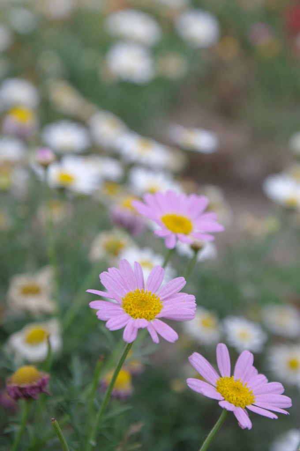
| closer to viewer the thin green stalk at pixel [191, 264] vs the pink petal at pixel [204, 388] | pink petal |
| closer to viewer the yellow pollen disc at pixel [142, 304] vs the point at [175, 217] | yellow pollen disc at pixel [142, 304] |
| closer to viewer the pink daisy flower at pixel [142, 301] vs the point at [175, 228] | pink daisy flower at pixel [142, 301] |
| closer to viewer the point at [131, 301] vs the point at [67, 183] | point at [131, 301] |
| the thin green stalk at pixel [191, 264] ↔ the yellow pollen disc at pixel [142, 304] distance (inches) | 2 |
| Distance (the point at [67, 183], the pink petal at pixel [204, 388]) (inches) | 8 |
